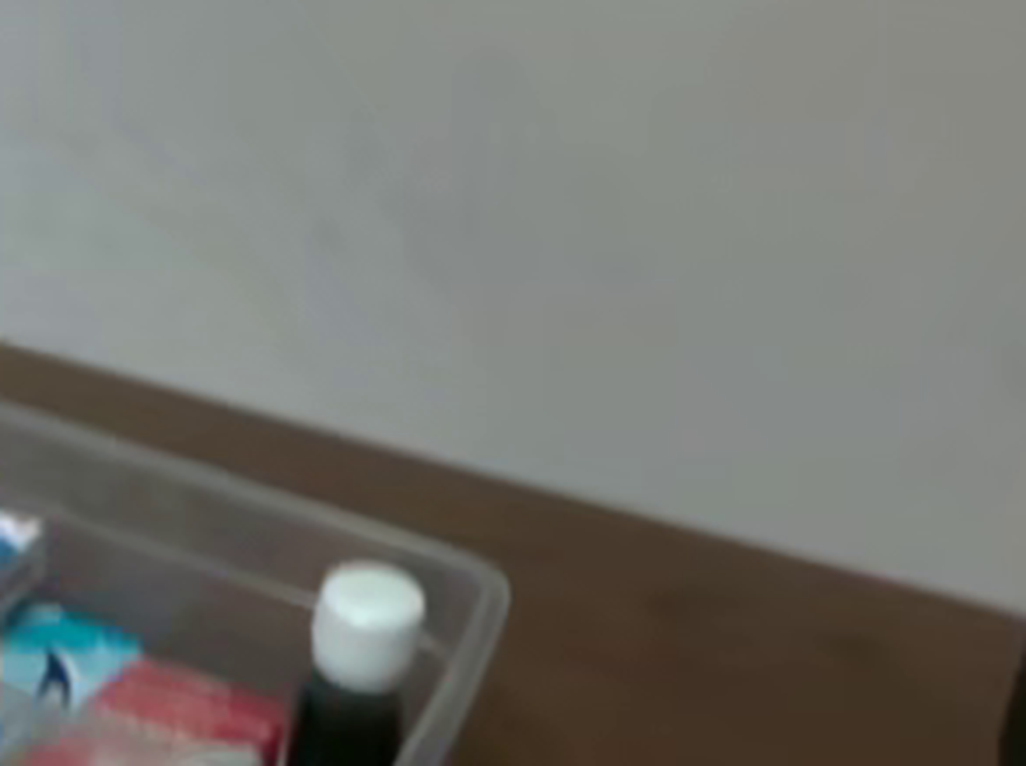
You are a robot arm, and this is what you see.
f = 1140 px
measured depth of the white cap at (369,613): 12.0 inches
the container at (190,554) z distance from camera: 15.7 inches
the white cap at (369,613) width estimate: 1.1 inches
